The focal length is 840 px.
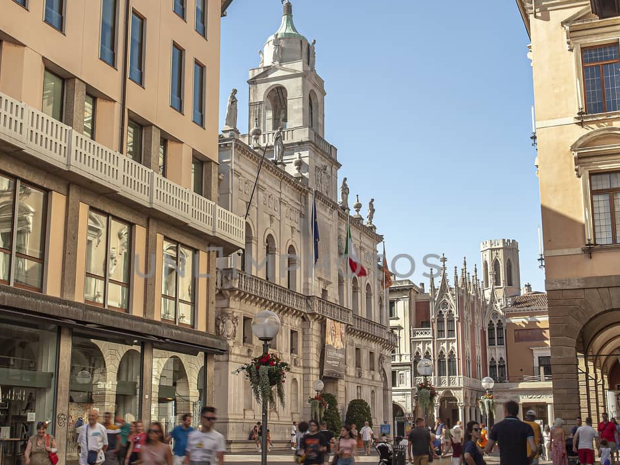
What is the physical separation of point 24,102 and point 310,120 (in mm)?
36079

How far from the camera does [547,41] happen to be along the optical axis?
29.1 metres

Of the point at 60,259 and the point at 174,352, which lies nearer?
the point at 60,259

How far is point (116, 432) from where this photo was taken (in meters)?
19.3

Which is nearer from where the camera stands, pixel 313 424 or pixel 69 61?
pixel 313 424

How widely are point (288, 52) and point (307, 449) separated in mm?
42443

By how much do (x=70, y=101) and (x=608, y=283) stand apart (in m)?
16.7

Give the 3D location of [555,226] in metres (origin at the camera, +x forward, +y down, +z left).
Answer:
(26.81, -0.19, -7.76)

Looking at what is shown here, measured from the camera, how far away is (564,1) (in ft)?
95.4

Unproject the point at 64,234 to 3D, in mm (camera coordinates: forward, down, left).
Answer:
(22393, 46, 6590)

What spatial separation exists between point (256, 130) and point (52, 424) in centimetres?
3298

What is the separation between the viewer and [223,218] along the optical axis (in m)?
30.2

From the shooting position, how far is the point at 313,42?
2283 inches

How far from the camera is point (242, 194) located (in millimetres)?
46171

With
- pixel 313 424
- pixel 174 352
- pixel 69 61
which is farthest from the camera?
pixel 174 352

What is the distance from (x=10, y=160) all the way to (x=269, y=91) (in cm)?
3757

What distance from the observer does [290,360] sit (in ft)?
165

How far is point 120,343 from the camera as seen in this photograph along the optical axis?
963 inches

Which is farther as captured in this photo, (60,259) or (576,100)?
(576,100)

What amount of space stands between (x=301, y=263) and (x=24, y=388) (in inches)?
1286

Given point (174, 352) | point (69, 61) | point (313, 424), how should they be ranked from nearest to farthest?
point (313, 424)
point (69, 61)
point (174, 352)

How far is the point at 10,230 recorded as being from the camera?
2054 cm

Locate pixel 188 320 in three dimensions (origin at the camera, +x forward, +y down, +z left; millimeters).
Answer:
(28379, 3005, 4131)
